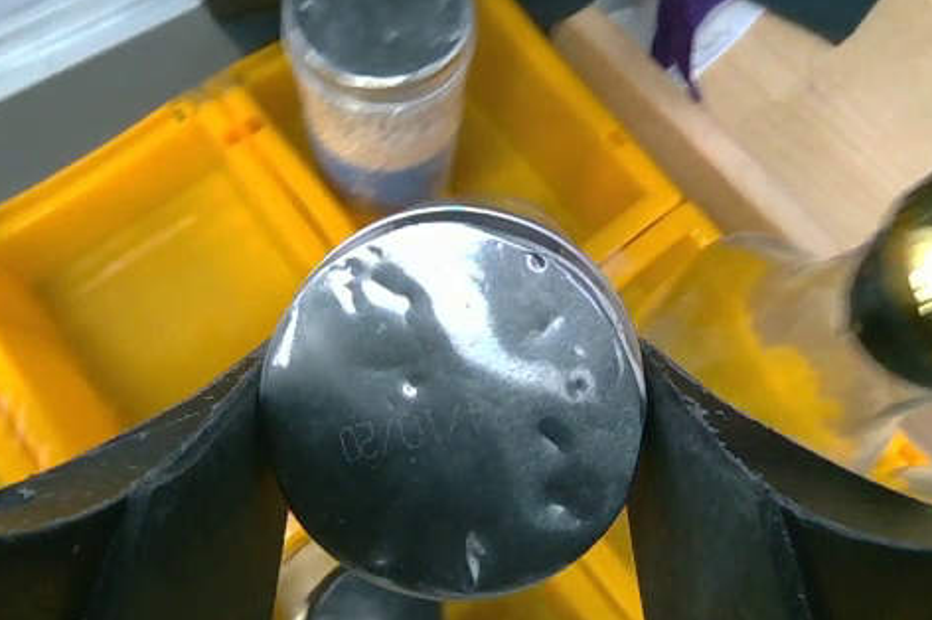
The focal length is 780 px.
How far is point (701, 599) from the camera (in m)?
0.09
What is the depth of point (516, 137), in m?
0.37
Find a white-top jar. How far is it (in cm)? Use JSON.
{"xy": [378, 18], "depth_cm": 22.7}
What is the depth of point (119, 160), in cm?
32.1
